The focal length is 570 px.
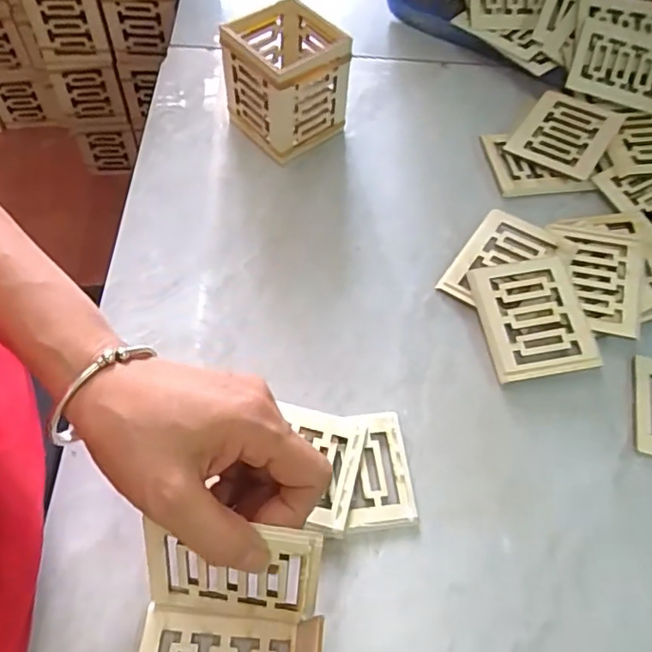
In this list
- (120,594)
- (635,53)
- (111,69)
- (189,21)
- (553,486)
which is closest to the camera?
(120,594)

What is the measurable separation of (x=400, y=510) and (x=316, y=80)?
292 mm

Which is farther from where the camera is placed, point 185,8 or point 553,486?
point 185,8

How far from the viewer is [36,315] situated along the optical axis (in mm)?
243

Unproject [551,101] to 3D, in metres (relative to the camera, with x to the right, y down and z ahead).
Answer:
(0.185, -0.184, 0.470)

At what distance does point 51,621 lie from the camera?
0.283m

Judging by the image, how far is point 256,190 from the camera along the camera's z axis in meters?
0.433

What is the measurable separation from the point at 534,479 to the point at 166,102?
411 millimetres

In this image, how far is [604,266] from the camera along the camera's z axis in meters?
0.390

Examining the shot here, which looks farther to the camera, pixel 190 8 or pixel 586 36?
pixel 190 8

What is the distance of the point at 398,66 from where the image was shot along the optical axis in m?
0.508

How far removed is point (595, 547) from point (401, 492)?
109mm

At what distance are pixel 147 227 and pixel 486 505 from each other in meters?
0.291

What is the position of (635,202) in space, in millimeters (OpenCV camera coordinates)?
(233, -93, 432)

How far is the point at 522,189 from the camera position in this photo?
0.440 meters

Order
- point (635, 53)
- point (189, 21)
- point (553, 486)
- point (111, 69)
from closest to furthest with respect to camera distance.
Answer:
point (553, 486), point (635, 53), point (189, 21), point (111, 69)

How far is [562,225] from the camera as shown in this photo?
1.350 feet

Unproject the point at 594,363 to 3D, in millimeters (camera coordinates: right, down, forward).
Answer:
(168, 23, 359)

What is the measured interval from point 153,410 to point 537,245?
0.944 feet

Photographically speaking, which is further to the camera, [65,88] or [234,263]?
[65,88]

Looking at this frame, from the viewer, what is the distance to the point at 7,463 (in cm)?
29.6

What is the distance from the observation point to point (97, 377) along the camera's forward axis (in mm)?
239

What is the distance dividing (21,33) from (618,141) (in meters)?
0.648
